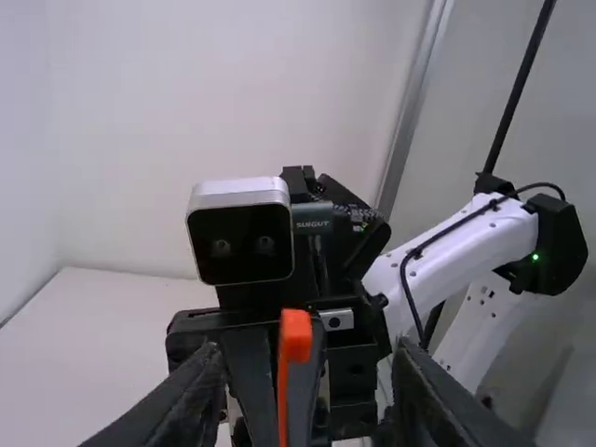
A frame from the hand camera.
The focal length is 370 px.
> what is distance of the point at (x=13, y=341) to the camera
~66.6 cm
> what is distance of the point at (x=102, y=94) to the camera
~79.1 cm
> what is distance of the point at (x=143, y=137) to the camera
~83.4 cm
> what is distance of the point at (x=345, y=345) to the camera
~19.1 cm
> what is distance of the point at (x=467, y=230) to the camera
~35.0 cm
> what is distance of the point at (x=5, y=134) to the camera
~65.9 cm
